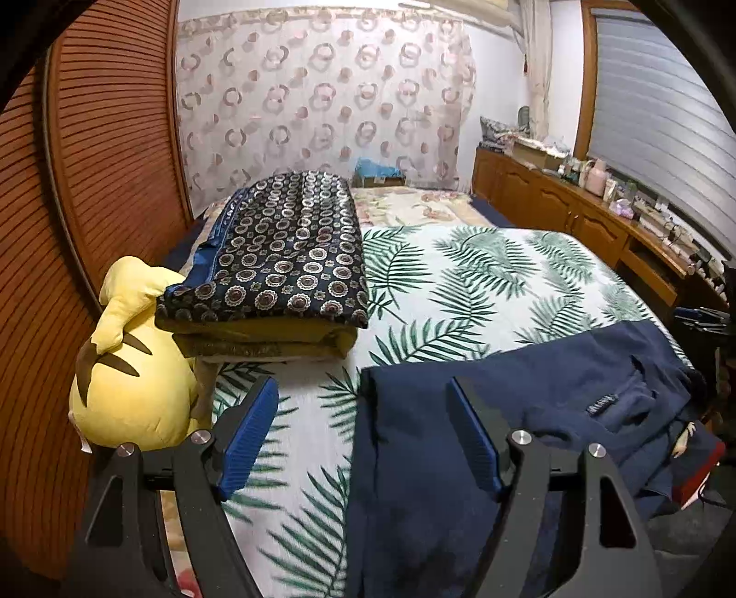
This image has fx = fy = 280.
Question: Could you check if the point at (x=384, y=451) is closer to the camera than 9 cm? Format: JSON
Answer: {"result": false}

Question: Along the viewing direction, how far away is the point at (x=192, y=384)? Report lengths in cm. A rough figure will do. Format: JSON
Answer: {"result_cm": 42}

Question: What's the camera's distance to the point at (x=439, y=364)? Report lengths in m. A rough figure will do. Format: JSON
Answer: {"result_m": 0.23}

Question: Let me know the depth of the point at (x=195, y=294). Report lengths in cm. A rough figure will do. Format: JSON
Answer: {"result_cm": 18}

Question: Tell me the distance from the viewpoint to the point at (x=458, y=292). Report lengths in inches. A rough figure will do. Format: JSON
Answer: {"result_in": 12}

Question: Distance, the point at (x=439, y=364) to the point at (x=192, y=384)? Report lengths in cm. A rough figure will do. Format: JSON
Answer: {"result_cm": 41}

